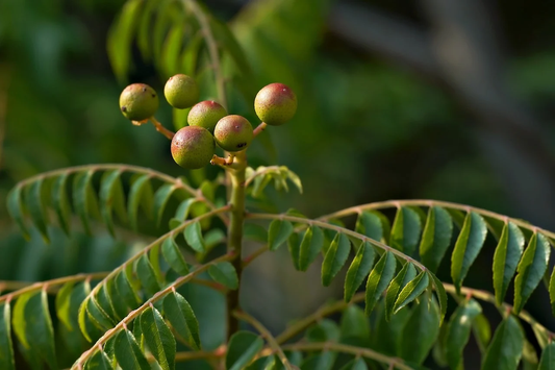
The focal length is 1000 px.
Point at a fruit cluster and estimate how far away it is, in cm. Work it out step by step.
Pixel: (205, 118)
Edge pixels: (122, 112), (291, 118)
Size in pixels = sqrt((291 - 122)^2 + (118 - 112)^2) = 169 px
Actual size ≈ 5.0 cm
Distance from the camera = focal length * actual size / size in pixels = 1000 * 5.0 / 169 = 29.6 cm
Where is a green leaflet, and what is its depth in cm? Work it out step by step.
Pixel: (506, 259)
Edge pixels: (498, 303), (513, 224)
Size in pixels = sqrt((513 - 498)^2 + (303 - 224)^2) = 80 px
Actual size ≈ 2.6 cm
Distance from the camera = focal length * actual size / size in pixels = 1000 * 2.6 / 80 = 32.5 cm
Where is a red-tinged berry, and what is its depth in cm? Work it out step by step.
Pixel: (193, 147)
Edge pixels: (174, 159), (211, 134)
Size in pixels = sqrt((211 - 174)^2 + (159 - 134)^2) = 45 px
Actual size ≈ 1.3 cm
Distance from the camera = focal length * actual size / size in pixels = 1000 * 1.3 / 45 = 28.9 cm
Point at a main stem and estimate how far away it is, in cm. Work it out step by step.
Pixel: (235, 235)
Edge pixels: (229, 337), (240, 153)
Size in pixels = sqrt((240 - 229)^2 + (337 - 153)^2) = 184 px
Actual size ≈ 6.0 cm
Distance from the camera = focal length * actual size / size in pixels = 1000 * 6.0 / 184 = 32.6 cm
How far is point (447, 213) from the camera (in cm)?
34.2
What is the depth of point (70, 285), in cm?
36.0
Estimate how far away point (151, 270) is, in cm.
32.5
